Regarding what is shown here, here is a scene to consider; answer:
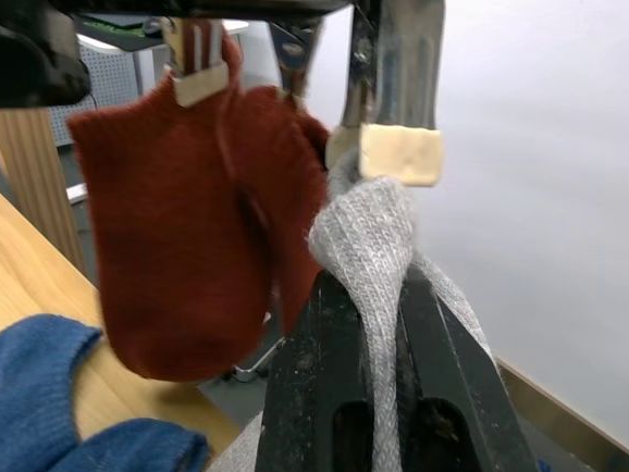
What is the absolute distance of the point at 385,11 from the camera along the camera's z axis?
8.2 cm

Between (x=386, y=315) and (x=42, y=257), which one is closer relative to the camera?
(x=386, y=315)

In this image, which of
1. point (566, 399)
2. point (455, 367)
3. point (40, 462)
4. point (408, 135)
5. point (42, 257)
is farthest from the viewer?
point (566, 399)

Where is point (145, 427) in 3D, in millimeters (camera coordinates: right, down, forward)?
(-88, 100, 225)

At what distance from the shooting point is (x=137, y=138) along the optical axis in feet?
0.523

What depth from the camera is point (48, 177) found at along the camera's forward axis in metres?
0.433

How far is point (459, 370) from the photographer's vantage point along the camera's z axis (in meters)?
0.062

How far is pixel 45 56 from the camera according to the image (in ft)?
0.264

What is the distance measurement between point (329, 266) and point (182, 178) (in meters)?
0.111

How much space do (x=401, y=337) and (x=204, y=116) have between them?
128 mm

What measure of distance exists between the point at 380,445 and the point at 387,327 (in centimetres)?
1.8

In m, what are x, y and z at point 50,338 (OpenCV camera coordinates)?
(-0.159, 0.062, 0.260)

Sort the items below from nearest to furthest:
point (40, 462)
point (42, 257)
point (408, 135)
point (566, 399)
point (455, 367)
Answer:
1. point (455, 367)
2. point (408, 135)
3. point (40, 462)
4. point (42, 257)
5. point (566, 399)

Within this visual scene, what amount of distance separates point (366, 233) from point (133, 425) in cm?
20.9

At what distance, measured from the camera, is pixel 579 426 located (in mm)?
901

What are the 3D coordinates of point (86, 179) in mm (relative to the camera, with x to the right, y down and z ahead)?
(-85, -21, 159)

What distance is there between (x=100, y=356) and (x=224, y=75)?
0.640ft

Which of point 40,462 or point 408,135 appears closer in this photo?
point 408,135

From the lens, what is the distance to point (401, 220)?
7.7cm

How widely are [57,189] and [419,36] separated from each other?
46.2 cm

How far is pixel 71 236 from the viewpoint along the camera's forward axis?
476mm

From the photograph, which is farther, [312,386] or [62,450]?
[62,450]

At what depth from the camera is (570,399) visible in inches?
35.58
